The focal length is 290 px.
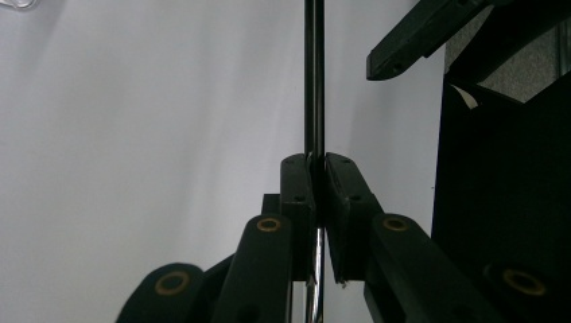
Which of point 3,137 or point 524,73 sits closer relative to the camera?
point 3,137

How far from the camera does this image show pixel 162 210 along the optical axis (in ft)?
0.601

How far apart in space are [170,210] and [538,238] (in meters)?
0.254

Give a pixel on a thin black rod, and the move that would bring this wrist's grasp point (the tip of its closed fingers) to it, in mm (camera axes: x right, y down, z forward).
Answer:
(313,81), offset (-1, -33, -21)

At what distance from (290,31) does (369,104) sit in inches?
3.19

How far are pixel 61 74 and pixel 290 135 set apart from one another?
159 millimetres

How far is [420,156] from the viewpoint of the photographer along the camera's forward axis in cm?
20.9

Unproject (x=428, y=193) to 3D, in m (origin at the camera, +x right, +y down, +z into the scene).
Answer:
(0.100, 0.022, 0.204)

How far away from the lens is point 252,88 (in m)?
0.207

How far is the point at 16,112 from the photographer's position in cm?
18.6

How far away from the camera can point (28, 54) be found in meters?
0.195

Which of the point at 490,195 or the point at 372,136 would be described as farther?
the point at 490,195

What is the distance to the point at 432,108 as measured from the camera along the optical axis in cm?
21.9

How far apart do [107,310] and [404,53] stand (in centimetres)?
20.3

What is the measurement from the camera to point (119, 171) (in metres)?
0.185

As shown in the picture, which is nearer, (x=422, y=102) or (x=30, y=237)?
(x=30, y=237)

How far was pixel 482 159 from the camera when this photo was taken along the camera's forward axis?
0.257m

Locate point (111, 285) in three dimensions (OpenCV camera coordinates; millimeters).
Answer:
(-103, 74, 171)
